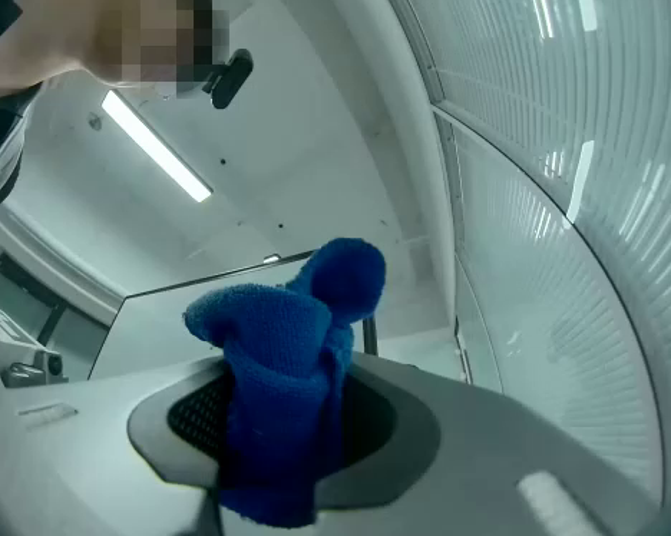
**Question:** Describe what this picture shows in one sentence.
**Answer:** A wide-angle view looking up from a gripper shows a bunched-up cloth held in front of the camera, with a person partly visible at the upper left, a ceiling with a lit strip light, and ribbed, shiny panels on the right.

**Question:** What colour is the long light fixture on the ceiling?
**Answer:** Bright white

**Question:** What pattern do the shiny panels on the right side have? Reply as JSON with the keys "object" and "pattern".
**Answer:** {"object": "shiny panels on the right", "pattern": "parallel stripes or ribs"}

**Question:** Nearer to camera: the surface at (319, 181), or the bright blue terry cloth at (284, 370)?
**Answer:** The bright blue terry cloth at (284, 370).

